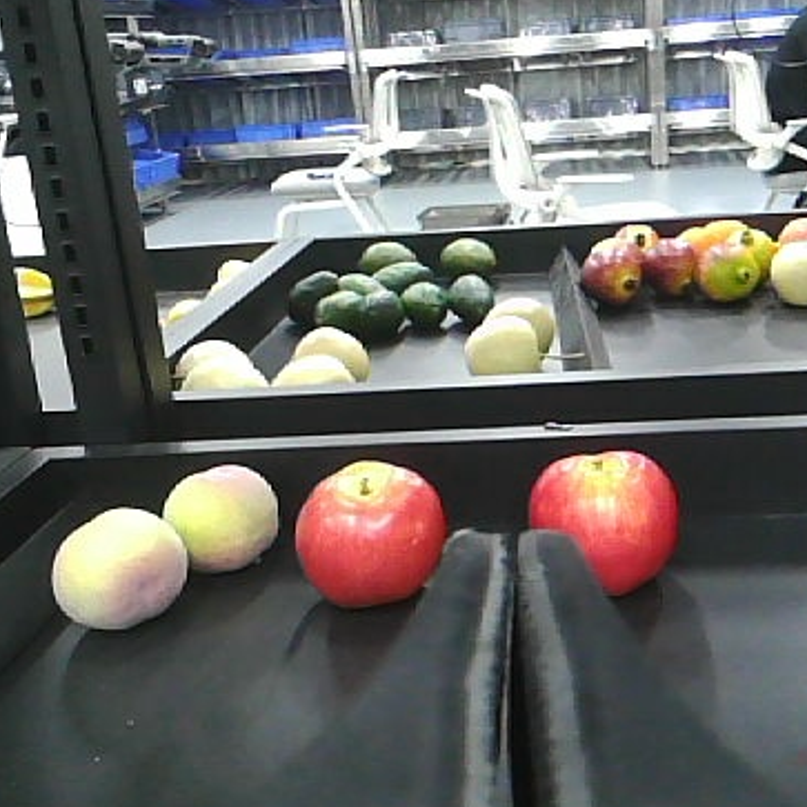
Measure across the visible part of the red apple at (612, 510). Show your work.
Real size ≈ 9.7 cm
Edges: (556, 460), (667, 559)
Apparent size = sqrt((667 - 556)^2 + (559 - 460)^2) = 149 px
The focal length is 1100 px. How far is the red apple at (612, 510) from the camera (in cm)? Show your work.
Distance from the camera = focal length * real size / apparent size = 1100 * 9.7 / 149 = 71.6 cm
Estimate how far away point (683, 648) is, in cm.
65.6
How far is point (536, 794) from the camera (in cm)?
9.1
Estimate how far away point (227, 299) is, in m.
1.310
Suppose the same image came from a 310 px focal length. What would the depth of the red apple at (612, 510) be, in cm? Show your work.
Distance from the camera = focal length * real size / apparent size = 310 * 9.7 / 149 = 20.2 cm
